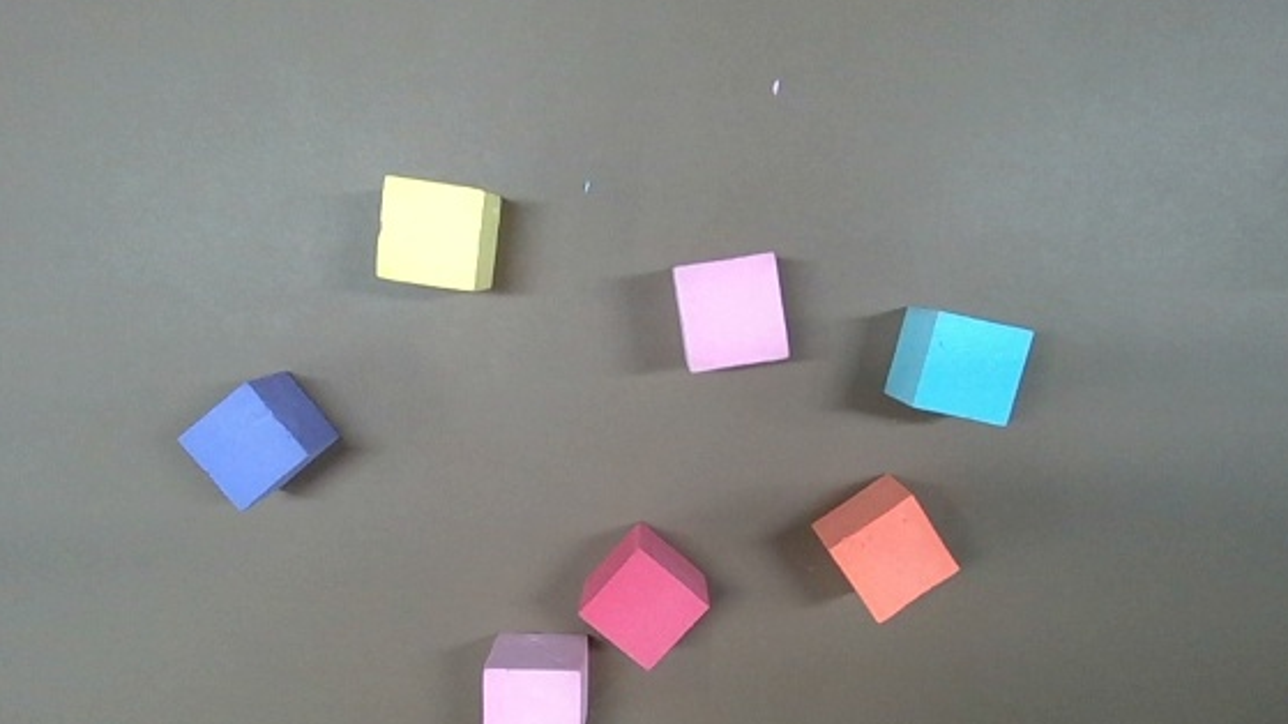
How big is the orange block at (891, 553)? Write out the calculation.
True span ≈ 7.7 cm
Edge pixels: (852, 496), (920, 595)
Span in pixels = √((920 − 852)² + (595 − 496)²) = 120 px
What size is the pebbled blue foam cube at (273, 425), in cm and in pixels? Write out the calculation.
True span ≈ 7.7 cm
Edge pixels: (213, 476), (307, 397)
Span in pixels = √((307 − 213)² + (476 − 397)²) = 123 px
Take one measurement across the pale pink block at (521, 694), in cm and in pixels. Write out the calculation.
True span ≈ 6.6 cm
Edge pixels: (485, 694), (586, 694)
Span in pixels = 586 − 485 = 101 px
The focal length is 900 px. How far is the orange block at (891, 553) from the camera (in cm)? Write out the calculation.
Depth = focal length × true span ÷ span in pixels = 900 × 7.7 ÷ 120 = 57.8 cm
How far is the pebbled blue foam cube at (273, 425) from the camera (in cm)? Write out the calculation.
Depth = focal length × true span ÷ span in pixels = 900 × 7.7 ÷ 123 = 56.3 cm
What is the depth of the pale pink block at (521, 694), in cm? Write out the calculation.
Depth = focal length × true span ÷ span in pixels = 900 × 6.6 ÷ 101 = 58.8 cm
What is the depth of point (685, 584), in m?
0.565
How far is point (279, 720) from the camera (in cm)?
65.1
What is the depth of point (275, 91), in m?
0.565
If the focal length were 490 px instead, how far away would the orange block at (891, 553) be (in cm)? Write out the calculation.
Depth = focal length × true span ÷ span in pixels = 490 × 7.7 ÷ 120 = 31.4 cm
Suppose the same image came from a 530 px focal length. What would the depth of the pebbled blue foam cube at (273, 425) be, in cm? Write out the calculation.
Depth = focal length × true span ÷ span in pixels = 530 × 7.7 ÷ 123 = 33.2 cm
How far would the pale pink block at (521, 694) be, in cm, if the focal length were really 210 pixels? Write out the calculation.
Depth = focal length × true span ÷ span in pixels = 210 × 6.6 ÷ 101 = 13.7 cm
